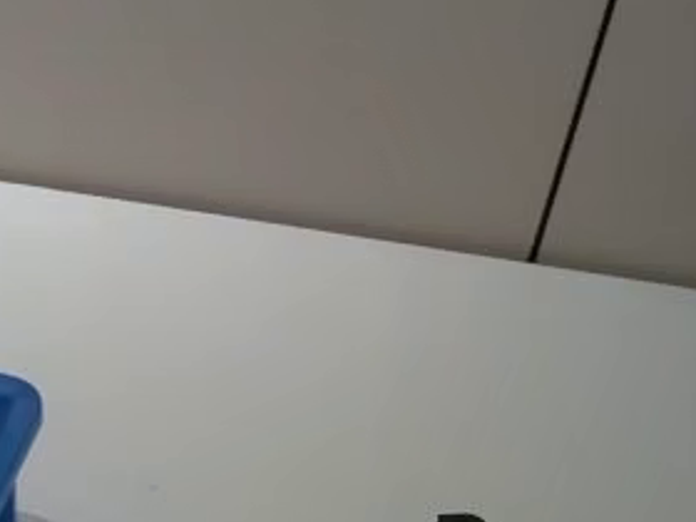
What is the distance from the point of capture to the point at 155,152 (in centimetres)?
54.6

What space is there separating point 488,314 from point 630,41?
0.490 feet

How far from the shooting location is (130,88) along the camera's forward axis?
527mm

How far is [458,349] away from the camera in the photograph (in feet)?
1.592

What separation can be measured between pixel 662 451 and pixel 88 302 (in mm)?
270

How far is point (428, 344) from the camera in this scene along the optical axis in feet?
1.591

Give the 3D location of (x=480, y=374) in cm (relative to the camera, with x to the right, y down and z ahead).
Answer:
(6.1, 5.3, 47.1)

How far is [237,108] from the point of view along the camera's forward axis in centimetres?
53.0

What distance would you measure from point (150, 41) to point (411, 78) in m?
0.137

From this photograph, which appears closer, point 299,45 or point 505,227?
point 299,45

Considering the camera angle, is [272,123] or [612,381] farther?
[272,123]

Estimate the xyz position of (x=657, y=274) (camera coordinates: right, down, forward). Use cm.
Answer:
(16.9, 0.8, 57.4)

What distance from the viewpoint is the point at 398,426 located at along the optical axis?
43.1cm

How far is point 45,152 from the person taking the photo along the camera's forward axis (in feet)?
1.801

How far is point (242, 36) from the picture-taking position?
1.671 feet

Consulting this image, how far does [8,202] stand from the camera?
529 millimetres

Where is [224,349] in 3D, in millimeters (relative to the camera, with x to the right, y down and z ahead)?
(-58, 41, 455)

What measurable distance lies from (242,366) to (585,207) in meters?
0.219

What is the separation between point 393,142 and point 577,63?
0.324ft

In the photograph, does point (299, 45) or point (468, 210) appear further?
point (468, 210)

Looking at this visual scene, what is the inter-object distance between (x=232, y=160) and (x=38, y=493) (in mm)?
242

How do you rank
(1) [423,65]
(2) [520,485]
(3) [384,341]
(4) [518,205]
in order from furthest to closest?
1. (4) [518,205]
2. (1) [423,65]
3. (3) [384,341]
4. (2) [520,485]

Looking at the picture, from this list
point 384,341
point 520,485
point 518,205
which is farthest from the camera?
point 518,205
